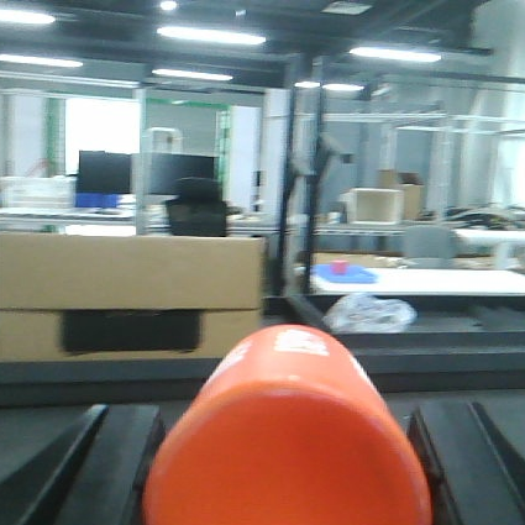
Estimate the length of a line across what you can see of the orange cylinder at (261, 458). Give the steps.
Real size ~ 4.1 cm
Edges: (155, 458), (416, 458)
Size in pixels = 416 - 155 = 261 px
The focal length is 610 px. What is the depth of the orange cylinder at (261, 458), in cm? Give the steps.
Depth = focal length * real size / size in pixels = 610 * 4.1 / 261 = 9.6 cm
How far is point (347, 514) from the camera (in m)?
0.094
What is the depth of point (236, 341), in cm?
107.0
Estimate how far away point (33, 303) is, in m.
0.988
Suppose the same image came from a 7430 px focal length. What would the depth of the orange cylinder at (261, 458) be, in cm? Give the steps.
Depth = focal length * real size / size in pixels = 7430 * 4.1 / 261 = 116.7 cm
